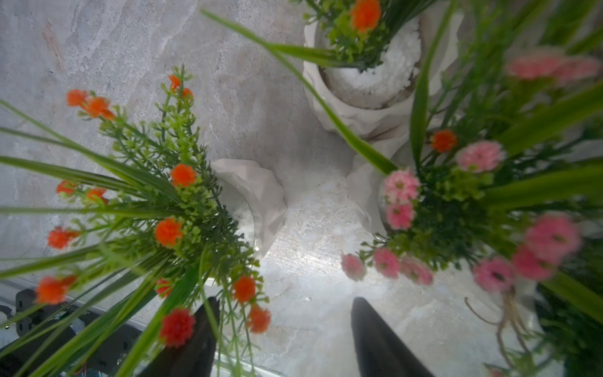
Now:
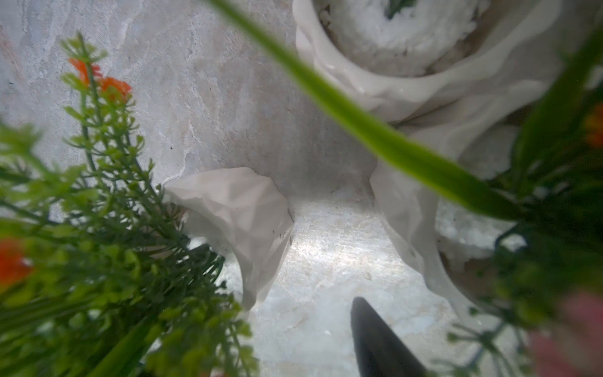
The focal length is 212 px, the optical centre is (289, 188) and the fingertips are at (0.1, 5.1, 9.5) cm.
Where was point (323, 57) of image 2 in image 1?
[320, 91]
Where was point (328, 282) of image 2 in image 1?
[310, 256]
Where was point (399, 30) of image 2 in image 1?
[365, 80]
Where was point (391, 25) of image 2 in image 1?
[361, 77]
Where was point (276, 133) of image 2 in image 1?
[279, 136]
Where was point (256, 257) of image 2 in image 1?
[264, 218]
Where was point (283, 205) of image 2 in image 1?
[281, 192]
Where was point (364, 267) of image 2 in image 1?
[338, 245]
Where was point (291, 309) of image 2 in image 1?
[279, 279]
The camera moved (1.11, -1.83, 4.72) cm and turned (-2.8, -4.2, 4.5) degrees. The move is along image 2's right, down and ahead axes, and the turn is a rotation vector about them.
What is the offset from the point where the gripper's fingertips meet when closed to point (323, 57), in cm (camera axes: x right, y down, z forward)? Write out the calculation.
Match in image 1: (320, 91)
Lens distortion: small, but non-square pixels can throw off triangulation
Depth ≈ 7.7 cm
Right of the camera ≈ 1.3 cm
Down from the camera ≈ -4.4 cm
Offset = (right, down, depth) - fingertips = (1.3, -4.4, 7.7) - (0.1, 5.1, 9.5) = (1.2, -9.5, -1.8) cm
Would closing now pinch that exact spot? no
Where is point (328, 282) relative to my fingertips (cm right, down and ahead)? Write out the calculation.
Match in image 1: (310, 256)
Lens distortion: small
Without the rotation = (310, 256) rotated by (2.8, 4.2, -4.5) degrees = (330, 243)
Disparity in y = 243 - 282 = -39 px
Pixels from centre = 243 - 188 = 55 px
Depth = (focal length · move down - pixels from centre · move ahead) / disparity = (212 · (-1.83) - 55 · 4.72) / (-39) = (-387.96 - 259.6) / (-39) = -647.56 / (-39) = 16.6 cm
Right of the camera ≈ 3.1 cm
Down from the camera ≈ 6.9 cm
Offset = (right, down, depth) - fingertips = (3.1, 6.9, 16.6) - (0.1, 5.1, 9.5) = (3.0, 1.8, 7.1) cm
Would closing now pinch that exact spot? no
